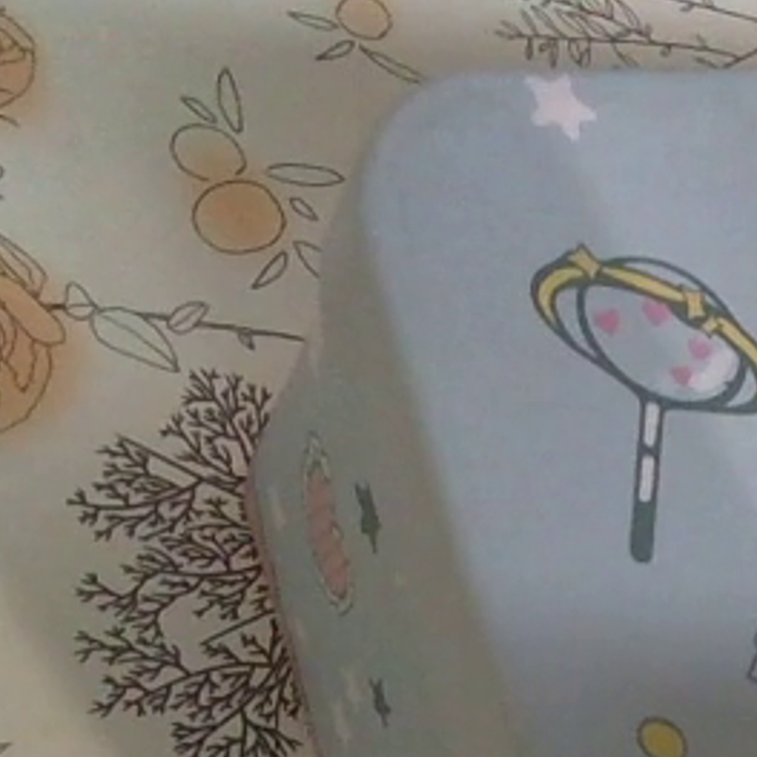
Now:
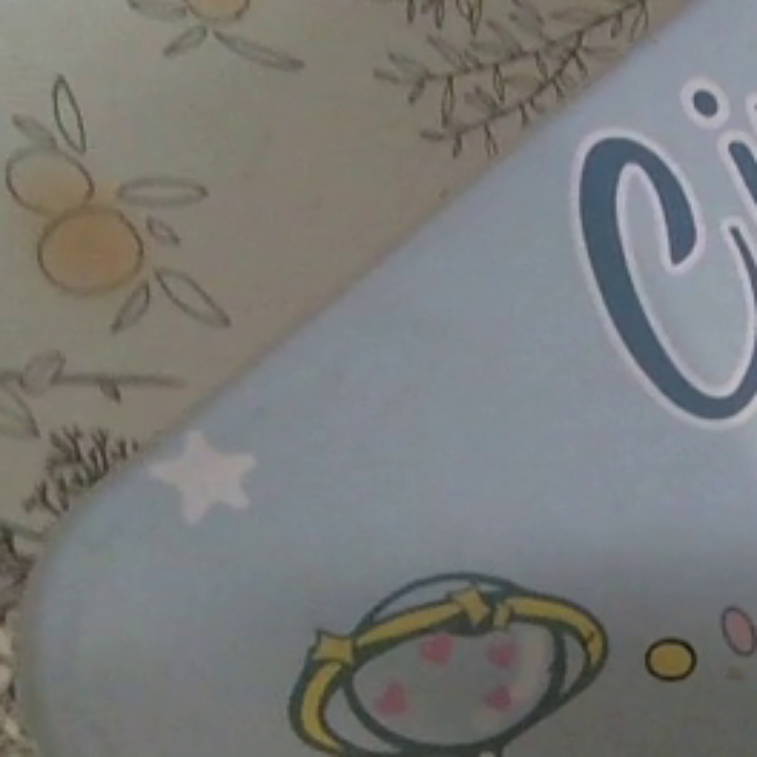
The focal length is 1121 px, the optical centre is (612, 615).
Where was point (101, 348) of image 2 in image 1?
[241, 302]
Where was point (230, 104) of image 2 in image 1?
[370, 108]
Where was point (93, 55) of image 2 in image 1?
[254, 52]
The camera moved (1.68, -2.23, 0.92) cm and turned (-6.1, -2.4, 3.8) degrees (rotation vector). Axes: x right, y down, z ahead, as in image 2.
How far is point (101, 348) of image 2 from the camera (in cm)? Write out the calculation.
Same point in image 1: (241, 302)
Lens distortion: small
With the camera's turn undone = (241, 302) rotated by (6.1, 2.4, -3.8) degrees = (256, 199)
Shift in x = 256 - 101 = 155 px
Pixels from centre = 256 - 612 = -356 px
Depth = (focal length · move right - pixels from centre · move ahead) / shift = (1121 · 1.68 - (-356) · 0.92) / 155 = (1883.28 - (-327.52)) / 155 = 2210.8 / 155 = 14.3 cm
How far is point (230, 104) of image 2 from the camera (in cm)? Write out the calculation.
Same point in image 1: (370, 108)
Lens distortion: small
With the camera's turn undone = (370, 108) rotated by (6.1, 2.4, -3.8) degrees = (368, -21)
Shift in x = 368 - 230 = 138 px
Pixels from centre = 368 - 612 = -244 px
Depth = (focal length · move right - pixels from centre · move ahead) / shift = (1121 · 1.68 - (-244) · 0.92) / 138 = (1883.28 - (-224.48)) / 138 = 2107.76 / 138 = 15.3 cm
